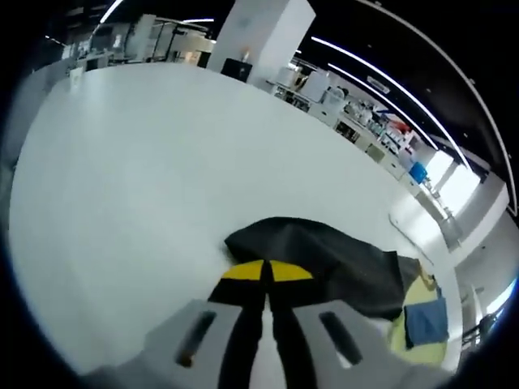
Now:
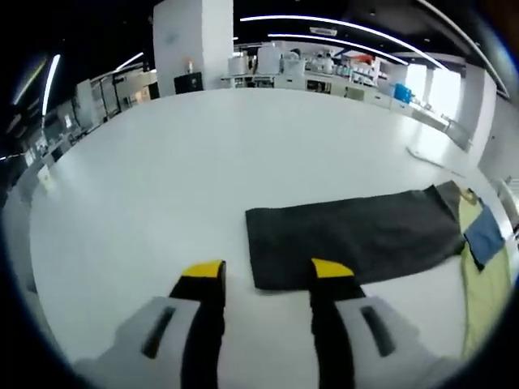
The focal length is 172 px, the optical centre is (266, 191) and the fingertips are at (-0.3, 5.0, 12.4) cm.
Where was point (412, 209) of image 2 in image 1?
[362, 257]
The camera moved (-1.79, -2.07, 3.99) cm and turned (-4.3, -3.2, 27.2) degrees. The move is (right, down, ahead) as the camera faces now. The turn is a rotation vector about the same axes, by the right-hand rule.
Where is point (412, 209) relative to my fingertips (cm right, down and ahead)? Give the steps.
Match in image 1: (362, 257)
Lens distortion: too large to triangulate
Depth by eye ≈ 17.2 cm
Right of the camera ≈ 20.2 cm
Down from the camera ≈ 2.5 cm
From the fingertips = (right, down, depth) − fingertips = (20.2, 2.5, 17.2) − (-0.3, 5.0, 12.4) = (20.5, -2.5, 4.8) cm
Between the fingers? no
